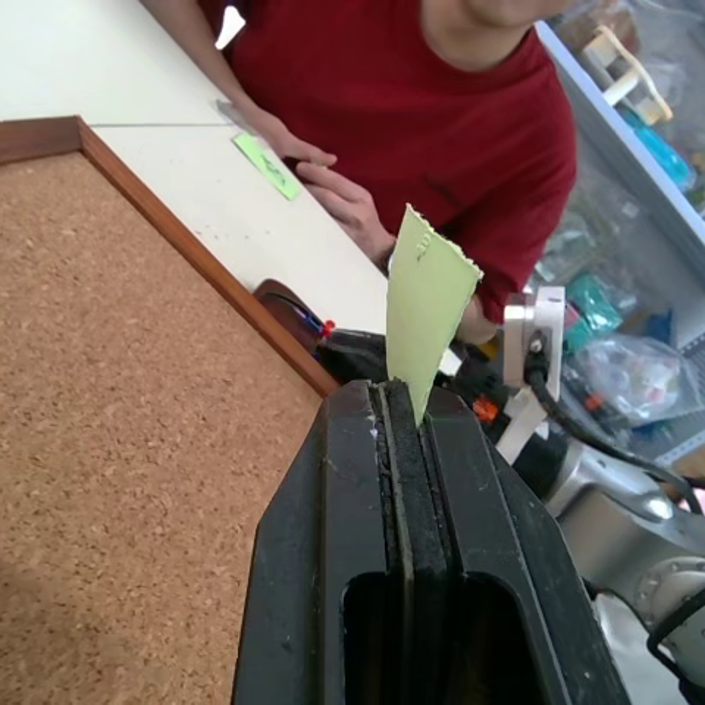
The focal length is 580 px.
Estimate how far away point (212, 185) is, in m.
0.441
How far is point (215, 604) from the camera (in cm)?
17.7
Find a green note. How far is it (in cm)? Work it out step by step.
Position in the image: (254, 150)
Opposite edges: (239, 135), (298, 194)
Size in pixels = sqrt((298 - 239)**2 + (194 - 135)**2) = 83 px
Actual size ~ 8.2 cm
Depth = focal length * actual size / size in pixels = 580 * 8.2 / 83 = 57.3 cm
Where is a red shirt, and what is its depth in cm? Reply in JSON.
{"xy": [470, 147], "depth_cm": 69.1}
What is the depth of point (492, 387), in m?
0.295
